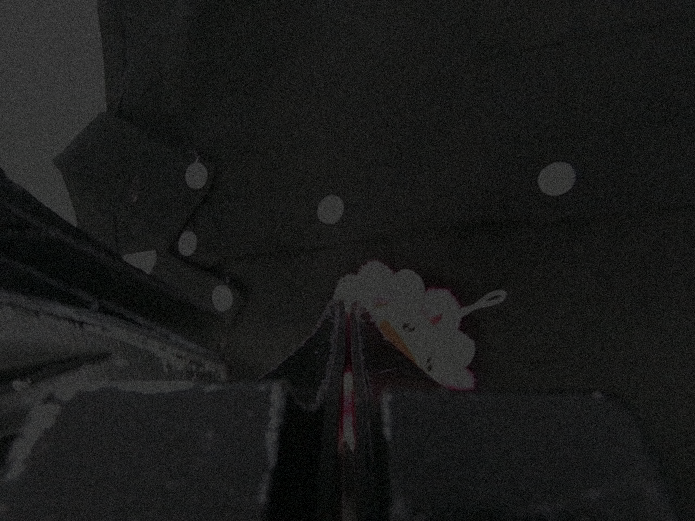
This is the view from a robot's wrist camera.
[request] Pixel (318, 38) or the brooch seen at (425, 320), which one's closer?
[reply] The brooch seen at (425, 320).
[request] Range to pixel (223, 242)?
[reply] 20.9cm or so.
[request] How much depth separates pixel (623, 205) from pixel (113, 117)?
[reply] 7.6cm behind.
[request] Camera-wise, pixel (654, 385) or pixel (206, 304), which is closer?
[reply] Pixel (654, 385) is closer.
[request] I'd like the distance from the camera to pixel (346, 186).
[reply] It's 18.3cm away.
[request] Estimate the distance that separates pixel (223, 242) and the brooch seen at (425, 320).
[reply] About 10.8cm apart.
